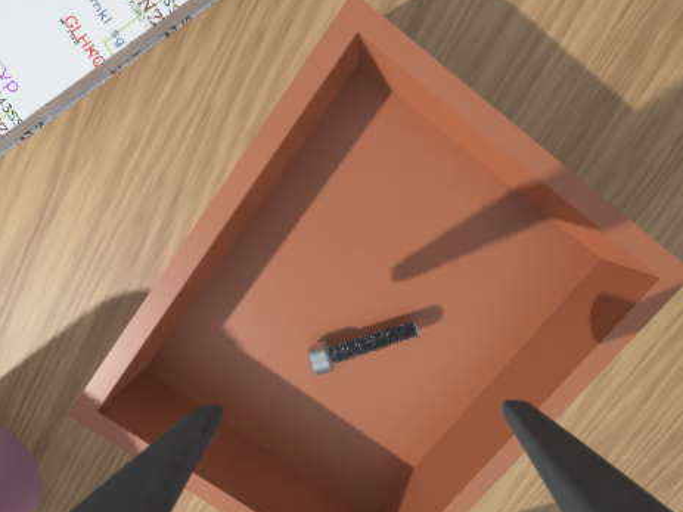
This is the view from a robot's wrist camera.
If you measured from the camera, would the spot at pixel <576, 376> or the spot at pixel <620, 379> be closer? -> The spot at pixel <576, 376>.
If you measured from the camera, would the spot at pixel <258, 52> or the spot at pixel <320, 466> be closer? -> The spot at pixel <258, 52>.
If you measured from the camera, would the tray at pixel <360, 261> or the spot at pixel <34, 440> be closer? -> The tray at pixel <360, 261>.
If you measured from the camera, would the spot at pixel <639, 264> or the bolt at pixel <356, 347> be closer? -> The spot at pixel <639, 264>.
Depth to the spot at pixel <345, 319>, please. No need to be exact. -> ~160 mm.
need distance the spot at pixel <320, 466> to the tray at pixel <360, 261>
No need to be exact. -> ~94 mm.
